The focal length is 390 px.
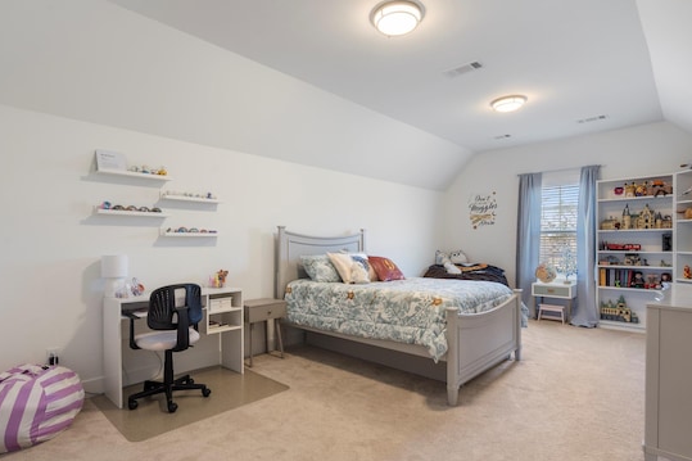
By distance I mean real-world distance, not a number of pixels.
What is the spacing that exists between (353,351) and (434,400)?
1295 mm

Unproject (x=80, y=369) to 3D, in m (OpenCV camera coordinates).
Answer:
(-2.14, 1.12, 3.06)

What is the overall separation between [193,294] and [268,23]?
2086 millimetres

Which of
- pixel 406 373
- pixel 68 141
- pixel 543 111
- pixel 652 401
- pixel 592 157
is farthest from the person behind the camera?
pixel 592 157

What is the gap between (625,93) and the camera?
421cm

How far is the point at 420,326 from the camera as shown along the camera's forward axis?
3.10 metres

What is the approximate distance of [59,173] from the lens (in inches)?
118

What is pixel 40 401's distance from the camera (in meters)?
2.37

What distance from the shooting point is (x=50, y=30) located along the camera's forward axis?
2588mm

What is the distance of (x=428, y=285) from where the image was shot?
4.02 meters

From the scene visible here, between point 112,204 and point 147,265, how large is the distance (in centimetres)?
60

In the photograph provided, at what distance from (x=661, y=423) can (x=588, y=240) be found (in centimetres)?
423

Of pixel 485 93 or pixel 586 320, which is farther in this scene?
pixel 586 320

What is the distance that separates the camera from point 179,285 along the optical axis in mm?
2869

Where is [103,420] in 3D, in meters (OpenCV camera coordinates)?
(-1.70, 1.33, 2.64)

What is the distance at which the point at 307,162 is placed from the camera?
491 cm

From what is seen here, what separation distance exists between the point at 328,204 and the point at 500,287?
2.39 m

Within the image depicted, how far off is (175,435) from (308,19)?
2.96 meters

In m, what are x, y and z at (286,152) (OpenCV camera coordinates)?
(-0.70, -0.92, 4.58)

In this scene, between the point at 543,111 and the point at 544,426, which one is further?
the point at 543,111

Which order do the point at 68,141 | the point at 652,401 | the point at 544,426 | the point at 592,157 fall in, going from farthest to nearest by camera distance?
the point at 592,157 > the point at 68,141 > the point at 544,426 > the point at 652,401

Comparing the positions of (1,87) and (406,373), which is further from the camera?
(406,373)

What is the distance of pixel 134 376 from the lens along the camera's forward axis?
11.0 ft
